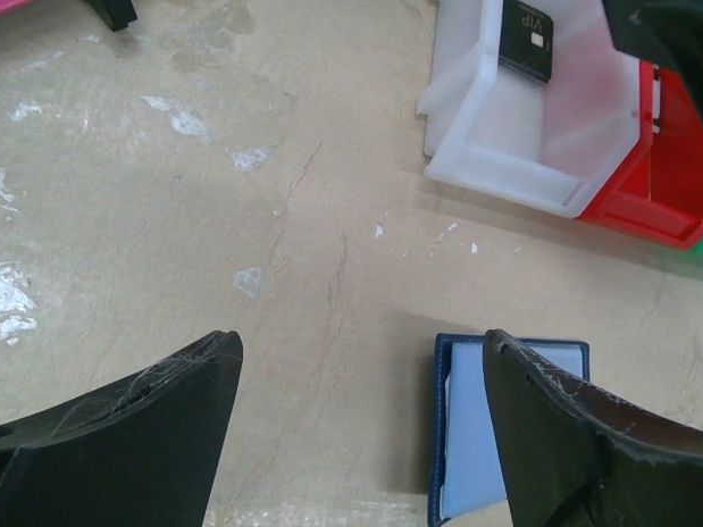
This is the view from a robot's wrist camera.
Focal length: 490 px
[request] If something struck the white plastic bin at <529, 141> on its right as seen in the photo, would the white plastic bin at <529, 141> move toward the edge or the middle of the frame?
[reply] The middle.
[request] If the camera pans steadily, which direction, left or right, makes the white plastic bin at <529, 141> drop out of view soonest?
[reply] Left.
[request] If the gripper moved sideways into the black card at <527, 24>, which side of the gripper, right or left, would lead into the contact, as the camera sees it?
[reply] Right.
